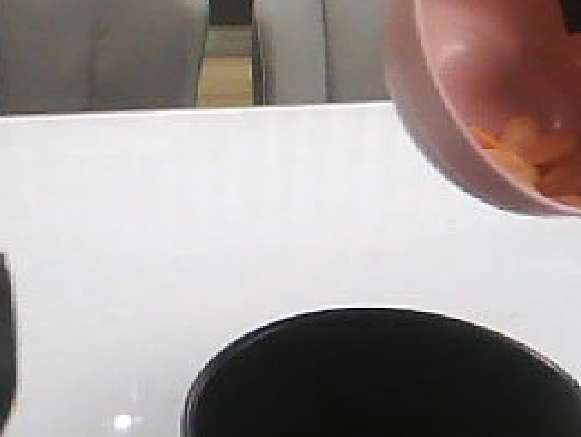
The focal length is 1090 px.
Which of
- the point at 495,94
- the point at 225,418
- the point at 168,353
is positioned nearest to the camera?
the point at 495,94

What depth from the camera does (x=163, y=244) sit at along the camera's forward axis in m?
0.755

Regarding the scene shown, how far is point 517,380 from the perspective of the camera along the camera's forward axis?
486 mm

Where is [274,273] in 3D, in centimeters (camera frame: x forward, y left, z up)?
(72.9, 1.0, -3.5)

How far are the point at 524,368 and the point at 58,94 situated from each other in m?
1.038

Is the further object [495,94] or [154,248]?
[154,248]

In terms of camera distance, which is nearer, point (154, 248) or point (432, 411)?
point (432, 411)

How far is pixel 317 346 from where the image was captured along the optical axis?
0.510m

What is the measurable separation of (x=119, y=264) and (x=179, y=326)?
88 millimetres

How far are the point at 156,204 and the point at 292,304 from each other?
0.165 m

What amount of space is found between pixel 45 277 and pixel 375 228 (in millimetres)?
233

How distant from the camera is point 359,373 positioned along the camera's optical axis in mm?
518

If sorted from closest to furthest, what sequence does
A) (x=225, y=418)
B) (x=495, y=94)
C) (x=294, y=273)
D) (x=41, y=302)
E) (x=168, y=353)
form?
(x=495, y=94), (x=225, y=418), (x=168, y=353), (x=41, y=302), (x=294, y=273)

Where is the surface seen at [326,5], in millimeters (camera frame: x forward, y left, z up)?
(1439, -47, 283)

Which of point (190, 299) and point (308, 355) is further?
point (190, 299)

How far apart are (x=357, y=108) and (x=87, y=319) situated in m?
0.425

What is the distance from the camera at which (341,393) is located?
52.2cm

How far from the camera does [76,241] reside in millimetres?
751

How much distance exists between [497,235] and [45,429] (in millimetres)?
366

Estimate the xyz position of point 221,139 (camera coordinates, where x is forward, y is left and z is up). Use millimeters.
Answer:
(930, 59, 67)

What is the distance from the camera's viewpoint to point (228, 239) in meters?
0.767

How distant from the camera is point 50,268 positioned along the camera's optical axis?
0.719 meters

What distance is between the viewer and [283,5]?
1.356 m
